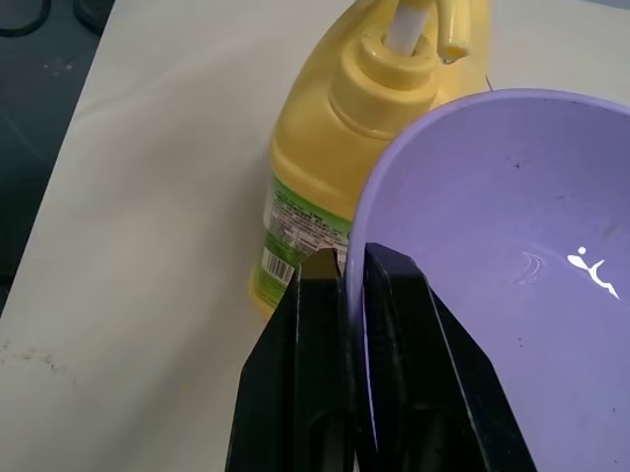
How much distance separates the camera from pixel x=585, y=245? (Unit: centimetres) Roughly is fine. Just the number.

14

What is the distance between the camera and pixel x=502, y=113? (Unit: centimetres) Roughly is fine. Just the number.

12

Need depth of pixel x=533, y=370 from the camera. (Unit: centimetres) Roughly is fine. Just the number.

13

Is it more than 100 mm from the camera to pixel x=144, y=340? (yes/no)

Yes.

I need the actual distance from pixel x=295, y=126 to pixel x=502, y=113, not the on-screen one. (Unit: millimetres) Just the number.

63

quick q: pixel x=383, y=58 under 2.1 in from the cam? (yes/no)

No.

